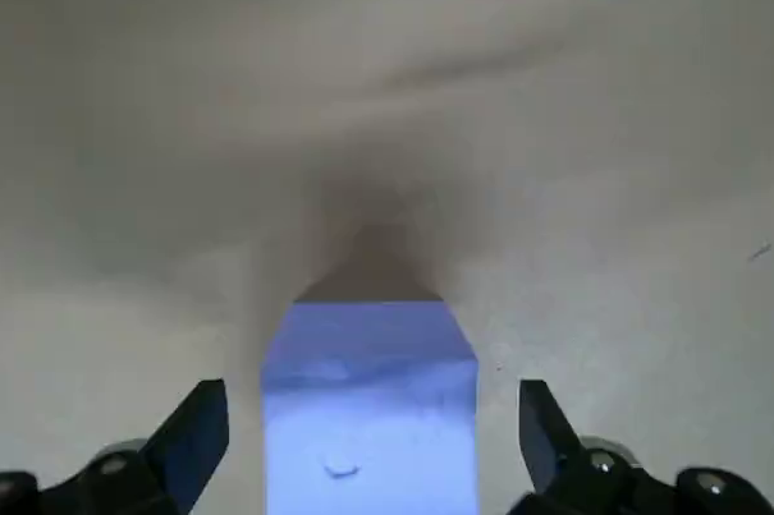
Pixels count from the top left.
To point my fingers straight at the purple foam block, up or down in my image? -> up
